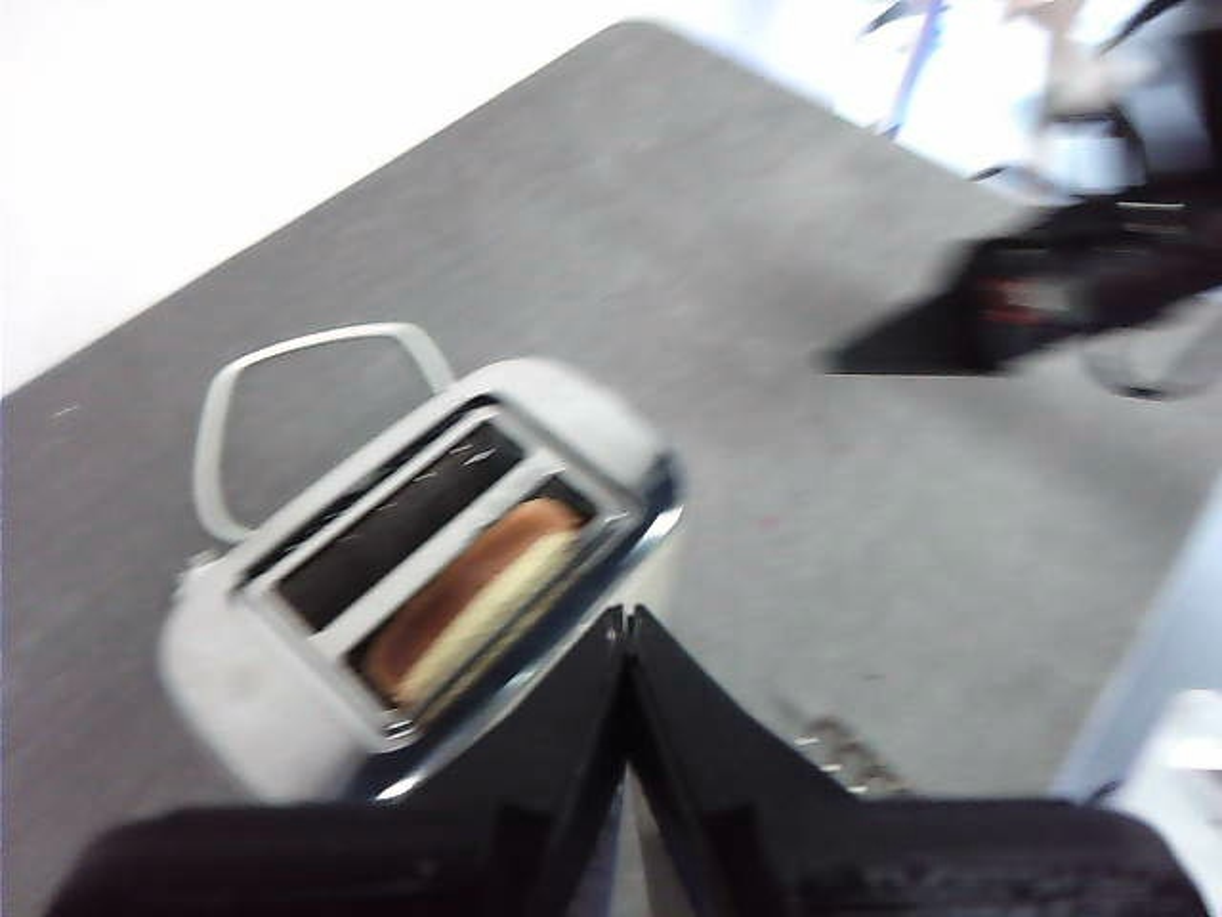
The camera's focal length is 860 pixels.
### Could you tell me how long the bread is in the real world? Answer in centimeters.
12.4 cm or so.

